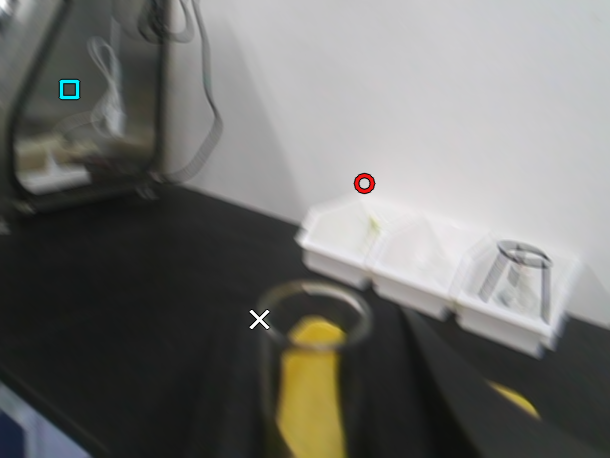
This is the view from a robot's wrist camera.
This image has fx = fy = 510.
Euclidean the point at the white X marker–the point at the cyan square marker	117.2 cm
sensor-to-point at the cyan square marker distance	111.7 cm
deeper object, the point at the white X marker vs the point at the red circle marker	the point at the red circle marker
